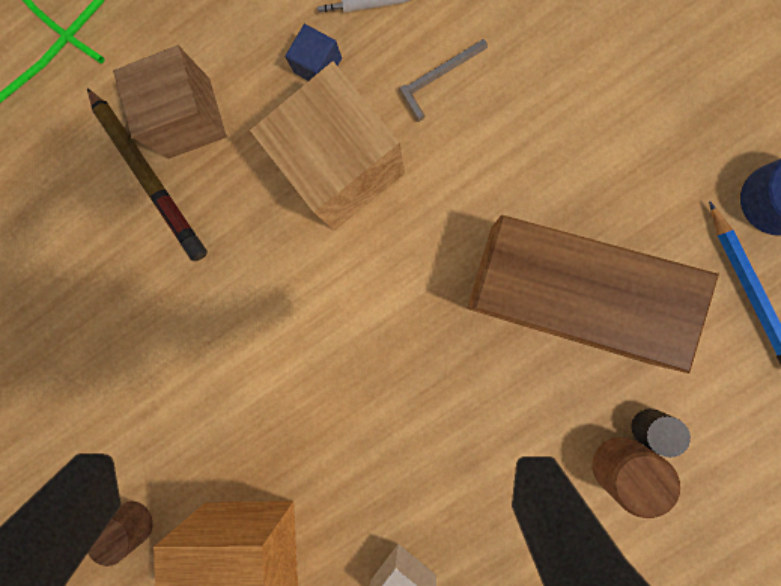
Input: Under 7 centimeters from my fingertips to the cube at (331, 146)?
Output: No
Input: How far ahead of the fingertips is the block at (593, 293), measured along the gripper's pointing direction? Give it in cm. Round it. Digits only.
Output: 11
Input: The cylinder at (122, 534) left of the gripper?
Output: Yes
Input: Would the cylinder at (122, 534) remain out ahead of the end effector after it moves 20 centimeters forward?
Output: No
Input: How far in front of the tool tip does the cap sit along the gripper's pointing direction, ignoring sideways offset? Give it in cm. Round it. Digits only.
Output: 11
